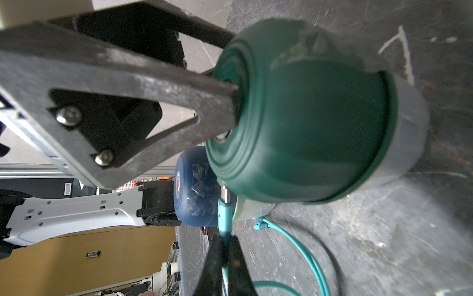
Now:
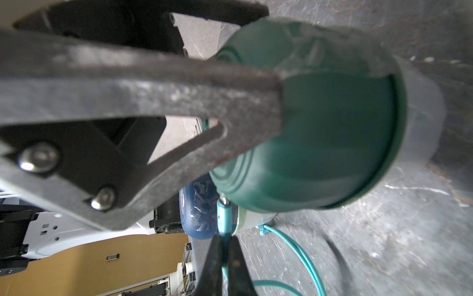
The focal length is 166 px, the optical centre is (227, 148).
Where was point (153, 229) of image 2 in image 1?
[140, 218]
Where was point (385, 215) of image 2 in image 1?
[395, 202]
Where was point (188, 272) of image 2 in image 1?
[173, 272]
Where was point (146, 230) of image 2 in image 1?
[133, 220]
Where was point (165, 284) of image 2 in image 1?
[148, 284]
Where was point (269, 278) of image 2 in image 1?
[262, 275]
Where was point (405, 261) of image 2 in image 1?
[415, 250]
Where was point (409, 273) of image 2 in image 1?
[419, 262]
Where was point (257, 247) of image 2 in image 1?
[251, 243]
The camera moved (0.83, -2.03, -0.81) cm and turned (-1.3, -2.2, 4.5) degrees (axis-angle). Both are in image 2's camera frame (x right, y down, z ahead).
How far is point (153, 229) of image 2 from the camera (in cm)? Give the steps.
Same point in image 1: (140, 218)
Lens distortion: small, but non-square pixels can throw off triangulation
Estimated depth ≈ 35.7 cm
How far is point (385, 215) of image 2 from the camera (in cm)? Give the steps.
Same point in image 1: (395, 202)
Lens distortion: small
Without the rotation = (395, 202) rotated by (1.3, 2.2, -4.5) degrees = (411, 186)
Shift in y = 186 - 215 = -29 px
Pixels from centre = 186 - 148 = 38 px
Depth = (focal length * move down - pixels from centre * move ahead) / shift = (166 * (-2.03) - 38 * (-0.81)) / (-29) = (-336.98 - (-30.78)) / (-29) = -306.2 / (-29) = 10.6 cm
